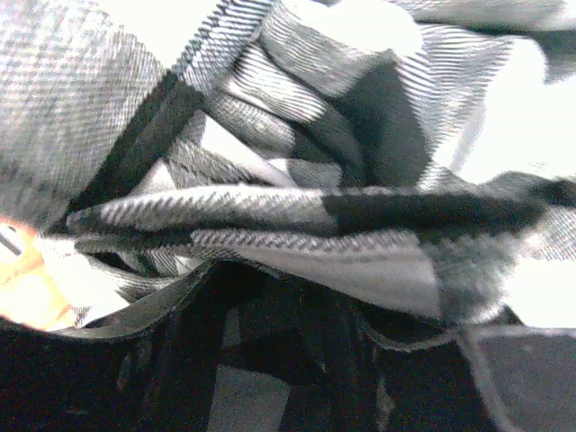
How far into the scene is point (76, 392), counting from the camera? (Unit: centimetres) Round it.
About 5 cm.

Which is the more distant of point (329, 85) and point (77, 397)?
Point (329, 85).

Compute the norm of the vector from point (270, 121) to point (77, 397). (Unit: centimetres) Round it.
About 8 cm.

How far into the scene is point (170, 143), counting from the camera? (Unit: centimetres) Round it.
About 10 cm.

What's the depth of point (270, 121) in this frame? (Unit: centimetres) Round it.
About 11 cm.

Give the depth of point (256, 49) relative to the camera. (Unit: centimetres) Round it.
About 10 cm.

